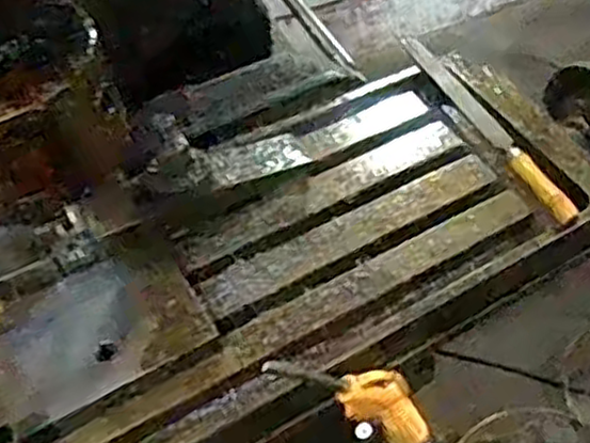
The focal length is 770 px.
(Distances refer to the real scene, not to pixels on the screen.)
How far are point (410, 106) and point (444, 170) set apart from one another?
0.293 feet

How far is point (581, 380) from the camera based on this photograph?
1.443 metres

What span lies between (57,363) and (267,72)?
0.297 m

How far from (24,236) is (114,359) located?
4.11 inches

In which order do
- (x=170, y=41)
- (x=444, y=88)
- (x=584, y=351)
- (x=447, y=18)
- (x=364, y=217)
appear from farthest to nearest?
(x=447, y=18) > (x=584, y=351) > (x=170, y=41) > (x=444, y=88) > (x=364, y=217)

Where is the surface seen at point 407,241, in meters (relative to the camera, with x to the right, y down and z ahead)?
(0.087, 0.016, 0.591)

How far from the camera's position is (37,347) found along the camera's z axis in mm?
548

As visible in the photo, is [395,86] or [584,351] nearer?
[395,86]

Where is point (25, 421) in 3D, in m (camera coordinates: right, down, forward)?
(-0.155, 0.118, 0.512)

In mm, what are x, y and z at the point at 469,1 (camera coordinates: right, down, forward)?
(517, -653, 2216)

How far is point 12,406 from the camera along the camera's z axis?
520 millimetres

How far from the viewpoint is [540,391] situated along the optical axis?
1.451 metres

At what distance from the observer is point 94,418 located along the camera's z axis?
529mm

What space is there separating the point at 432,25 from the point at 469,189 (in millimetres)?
1686

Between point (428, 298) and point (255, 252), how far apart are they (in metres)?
0.134

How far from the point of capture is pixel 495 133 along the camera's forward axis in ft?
2.135

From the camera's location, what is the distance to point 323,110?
27.36 inches

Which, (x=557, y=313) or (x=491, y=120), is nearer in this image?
(x=491, y=120)

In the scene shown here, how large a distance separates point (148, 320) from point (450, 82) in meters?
0.342

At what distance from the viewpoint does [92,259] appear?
0.586 m

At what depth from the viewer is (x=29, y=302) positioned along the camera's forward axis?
572mm

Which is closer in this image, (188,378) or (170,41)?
(188,378)

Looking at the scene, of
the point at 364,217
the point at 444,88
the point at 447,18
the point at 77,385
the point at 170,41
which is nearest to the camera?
the point at 77,385
